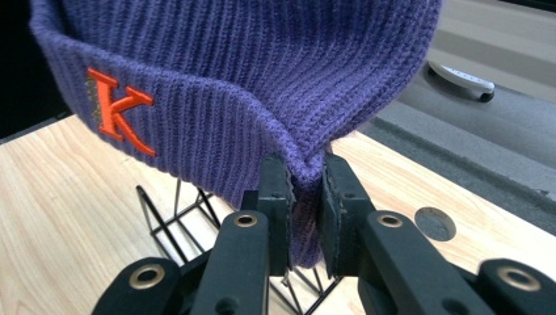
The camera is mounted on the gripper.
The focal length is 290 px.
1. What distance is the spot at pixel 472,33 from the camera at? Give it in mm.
1060 mm
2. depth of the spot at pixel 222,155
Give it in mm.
117 mm
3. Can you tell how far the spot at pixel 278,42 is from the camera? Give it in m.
0.118 m
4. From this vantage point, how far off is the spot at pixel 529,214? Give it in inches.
41.1 in
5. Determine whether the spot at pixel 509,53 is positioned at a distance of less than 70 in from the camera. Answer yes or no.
yes
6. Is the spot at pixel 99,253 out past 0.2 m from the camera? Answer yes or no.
yes
